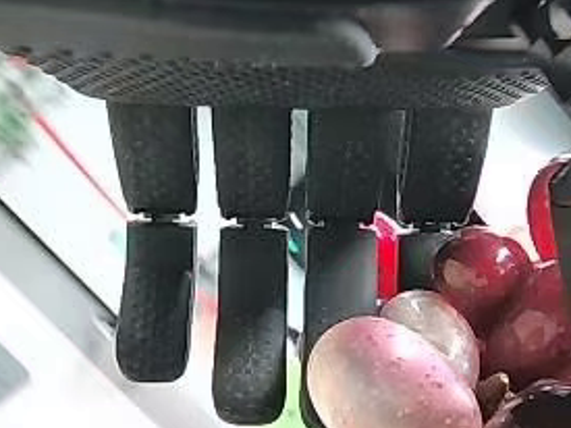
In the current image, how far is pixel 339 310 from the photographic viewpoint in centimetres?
14.0

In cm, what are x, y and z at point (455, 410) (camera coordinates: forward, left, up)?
(9.2, -2.6, -2.9)

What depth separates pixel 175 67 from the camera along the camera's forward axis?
0.288ft

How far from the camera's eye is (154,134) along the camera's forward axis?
0.443 feet

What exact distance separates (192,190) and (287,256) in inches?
1.08

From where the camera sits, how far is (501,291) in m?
0.114

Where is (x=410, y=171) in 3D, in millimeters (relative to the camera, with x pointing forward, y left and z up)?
(136, -27, 9)

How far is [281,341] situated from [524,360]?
61 millimetres

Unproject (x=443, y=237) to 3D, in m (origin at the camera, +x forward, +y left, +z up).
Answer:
(0.135, -0.034, -0.005)

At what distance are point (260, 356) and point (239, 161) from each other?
0.045 metres

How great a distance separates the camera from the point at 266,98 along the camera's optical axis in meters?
0.104

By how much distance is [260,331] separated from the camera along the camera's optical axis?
145mm

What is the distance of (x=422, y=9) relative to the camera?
0.189 feet

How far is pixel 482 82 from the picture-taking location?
8.5 cm

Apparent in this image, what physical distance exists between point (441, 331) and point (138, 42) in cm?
7.0

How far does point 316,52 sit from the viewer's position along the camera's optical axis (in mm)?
61
